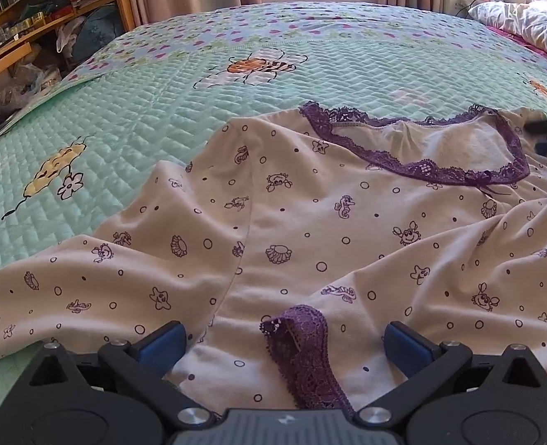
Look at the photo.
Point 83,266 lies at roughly 16 cm from the camera.
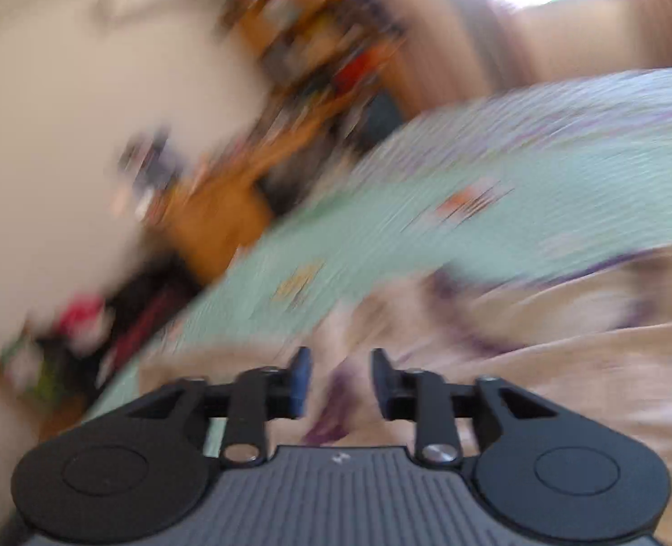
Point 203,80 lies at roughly 193 cm from the camera.
